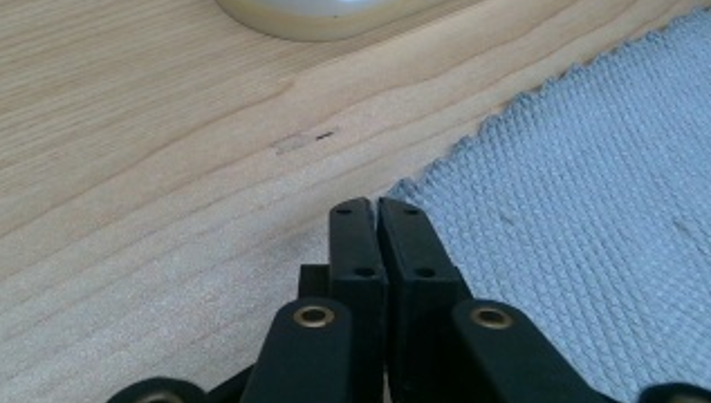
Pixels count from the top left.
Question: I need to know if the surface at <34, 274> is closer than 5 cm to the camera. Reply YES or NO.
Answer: NO

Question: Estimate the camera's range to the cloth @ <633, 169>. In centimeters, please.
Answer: 14.5 cm

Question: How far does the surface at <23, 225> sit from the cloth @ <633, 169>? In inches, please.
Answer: 6.4 in

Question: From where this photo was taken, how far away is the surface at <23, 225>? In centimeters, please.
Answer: 10.7 cm

